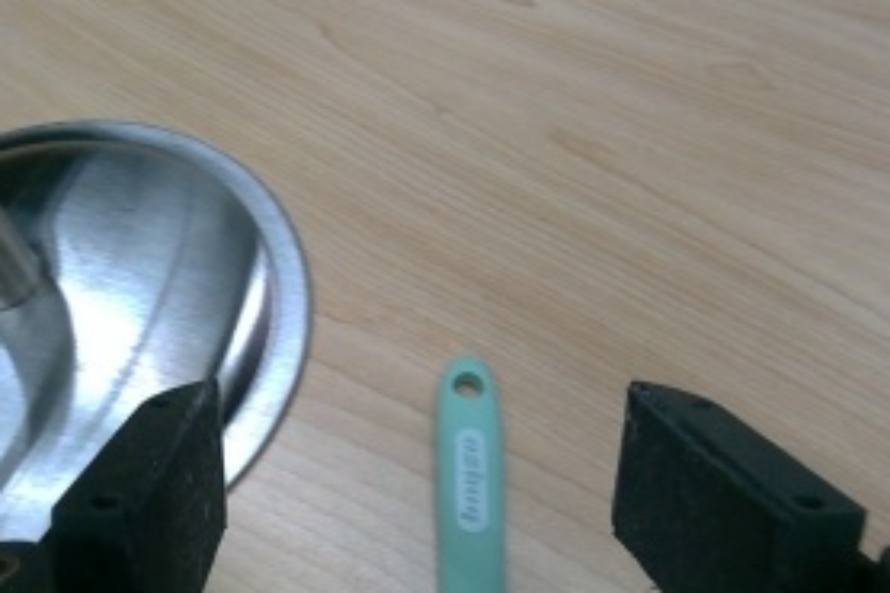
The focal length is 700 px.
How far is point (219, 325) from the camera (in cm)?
18.5
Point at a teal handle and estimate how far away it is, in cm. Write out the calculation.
Position in the image: (472, 466)
Edges: (440, 564), (504, 564)
Apparent span = 504 − 440 = 64 px
Actual span ≈ 1.4 cm
Distance = focal length × actual span / apparent span = 700 × 1.4 / 64 = 15.3 cm
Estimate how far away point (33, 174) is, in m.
0.211
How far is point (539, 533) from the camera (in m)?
0.157
